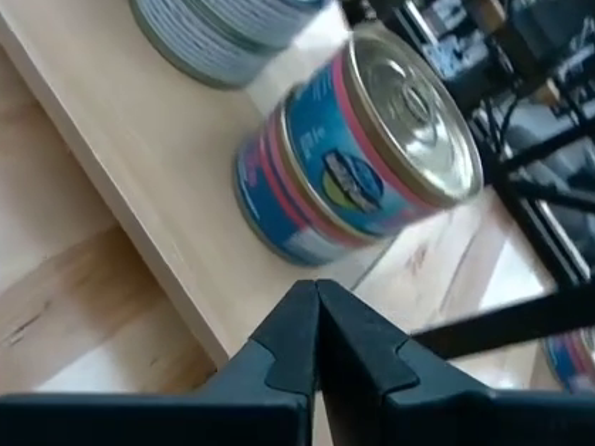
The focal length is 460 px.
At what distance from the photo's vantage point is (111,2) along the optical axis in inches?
8.65

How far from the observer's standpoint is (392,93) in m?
0.188

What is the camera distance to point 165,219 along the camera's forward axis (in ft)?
0.612

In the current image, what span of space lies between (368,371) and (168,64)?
8.13 inches

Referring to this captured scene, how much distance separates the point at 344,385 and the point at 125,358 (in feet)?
0.480

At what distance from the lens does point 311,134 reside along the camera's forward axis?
0.183 meters

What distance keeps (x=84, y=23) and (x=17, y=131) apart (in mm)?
58

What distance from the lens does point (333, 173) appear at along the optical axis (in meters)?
0.182

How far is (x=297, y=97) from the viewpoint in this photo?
0.196 m

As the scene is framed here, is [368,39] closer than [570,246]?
Yes

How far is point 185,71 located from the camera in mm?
233

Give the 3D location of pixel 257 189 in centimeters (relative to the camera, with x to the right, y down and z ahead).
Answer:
(-1.8, -1.5, 21.0)

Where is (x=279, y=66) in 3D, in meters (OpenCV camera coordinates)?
(-0.012, -0.102, 0.298)

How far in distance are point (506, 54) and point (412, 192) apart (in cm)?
49.8

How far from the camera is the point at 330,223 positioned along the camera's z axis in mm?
198

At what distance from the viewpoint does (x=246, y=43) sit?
0.225m

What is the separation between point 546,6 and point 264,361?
0.600 metres

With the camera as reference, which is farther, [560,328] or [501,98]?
[501,98]

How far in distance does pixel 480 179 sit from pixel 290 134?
8.7 centimetres

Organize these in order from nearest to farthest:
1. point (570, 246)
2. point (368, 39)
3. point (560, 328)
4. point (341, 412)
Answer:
point (341, 412), point (560, 328), point (368, 39), point (570, 246)

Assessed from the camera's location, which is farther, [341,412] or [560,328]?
[560,328]

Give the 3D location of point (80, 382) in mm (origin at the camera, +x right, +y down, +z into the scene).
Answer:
(-87, 64, 179)

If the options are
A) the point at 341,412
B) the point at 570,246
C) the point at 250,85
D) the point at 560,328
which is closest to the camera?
the point at 341,412
